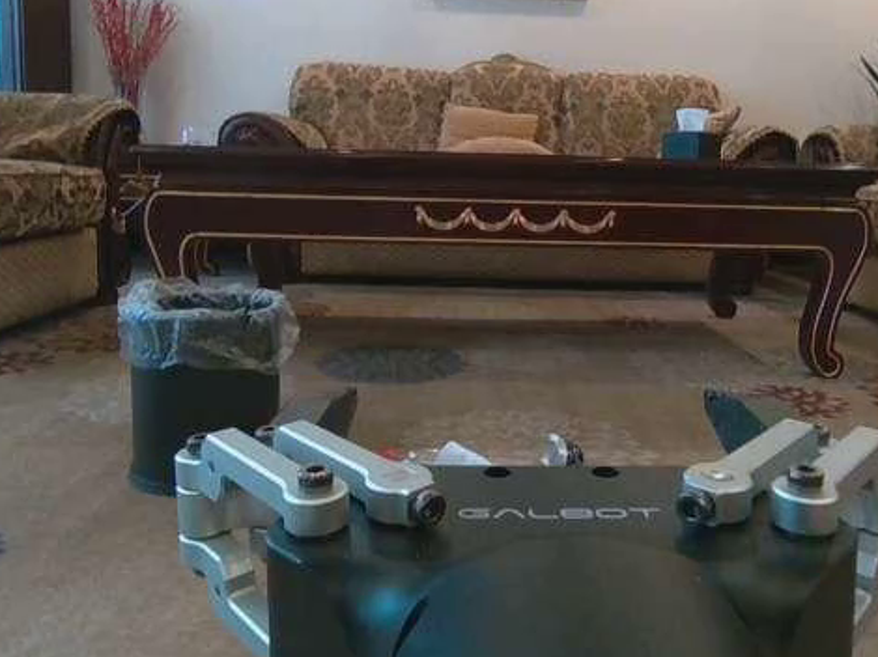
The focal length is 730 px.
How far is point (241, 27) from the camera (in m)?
3.67
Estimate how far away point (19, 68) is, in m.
3.27
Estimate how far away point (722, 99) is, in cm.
378.7
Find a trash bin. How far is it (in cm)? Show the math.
Position in the image: (204, 349)
Endpoints: (131, 389), (278, 379)
Size in the image = √((278 - 131)² + (389 - 379)²) = 147 px
Real size ≈ 20.7 cm
Depth = focal length × real size / size in the image = 730 × 20.7 / 147 = 102.8 cm
